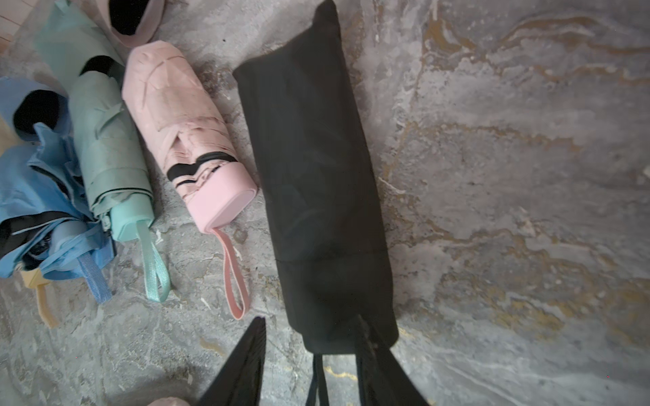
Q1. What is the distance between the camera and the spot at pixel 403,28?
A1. Around 14.0 cm.

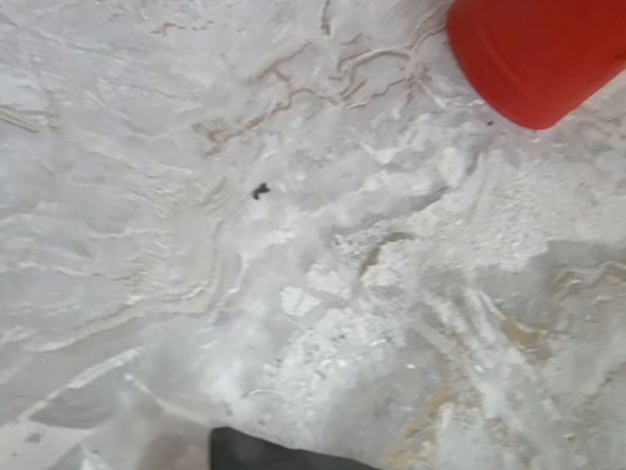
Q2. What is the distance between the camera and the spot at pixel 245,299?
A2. Around 20.3 cm.

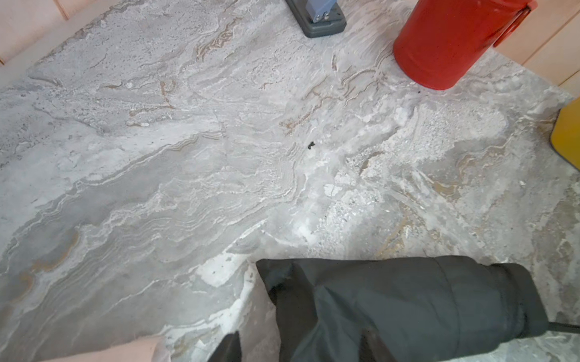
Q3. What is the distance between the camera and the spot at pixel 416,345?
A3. Around 16.2 cm.

